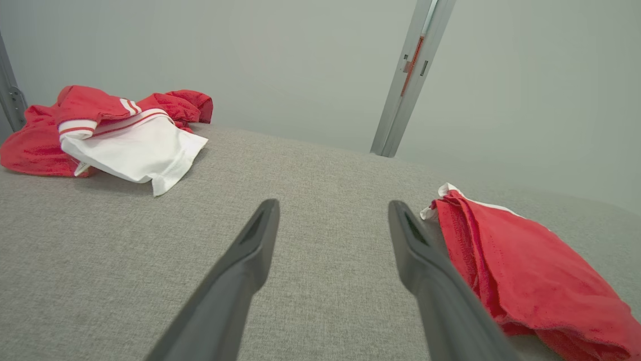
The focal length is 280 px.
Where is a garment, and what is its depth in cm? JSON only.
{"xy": [113, 134], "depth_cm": 27.6}
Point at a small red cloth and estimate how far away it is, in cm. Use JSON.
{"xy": [34, 155], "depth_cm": 26.8}
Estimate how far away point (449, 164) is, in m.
0.81
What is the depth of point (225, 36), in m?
0.63
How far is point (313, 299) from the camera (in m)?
0.21
